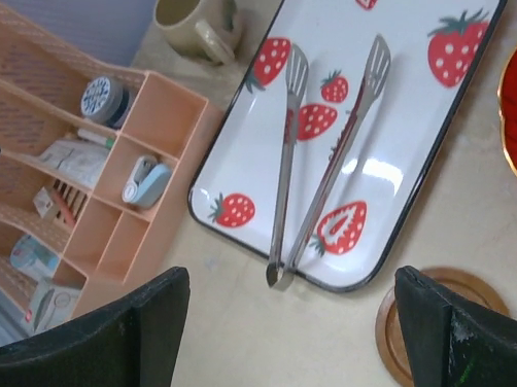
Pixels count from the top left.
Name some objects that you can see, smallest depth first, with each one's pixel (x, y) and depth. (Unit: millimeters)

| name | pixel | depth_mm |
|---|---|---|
| metal tongs | [377, 69] | 421 |
| metal tongs | [297, 71] | 483 |
| small round jar | [104, 101] | 536 |

